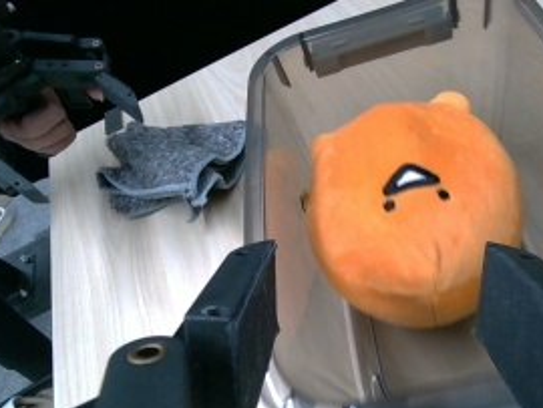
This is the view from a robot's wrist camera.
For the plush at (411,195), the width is 4.4 inches.
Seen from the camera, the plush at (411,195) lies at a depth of 8.2 inches.
